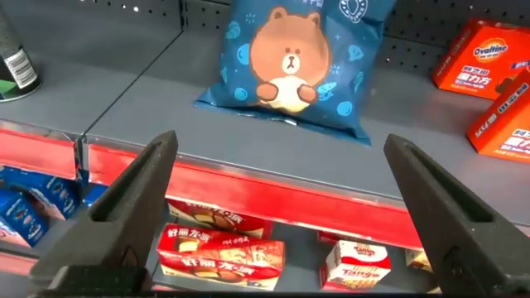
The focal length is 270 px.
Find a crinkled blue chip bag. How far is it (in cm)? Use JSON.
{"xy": [301, 45], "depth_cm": 27.0}
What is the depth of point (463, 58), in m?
0.407
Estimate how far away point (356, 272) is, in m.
0.532
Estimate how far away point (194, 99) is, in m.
0.332
